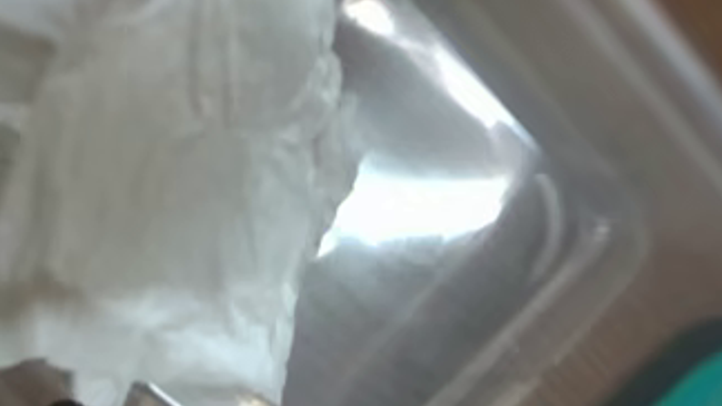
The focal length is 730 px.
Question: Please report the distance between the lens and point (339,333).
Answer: 27.2 cm

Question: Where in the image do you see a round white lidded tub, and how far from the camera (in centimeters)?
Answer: Round white lidded tub not found

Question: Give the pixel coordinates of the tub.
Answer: (662,237)

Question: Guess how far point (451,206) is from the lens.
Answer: 27.1 cm

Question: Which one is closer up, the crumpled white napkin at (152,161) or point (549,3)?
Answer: The crumpled white napkin at (152,161)

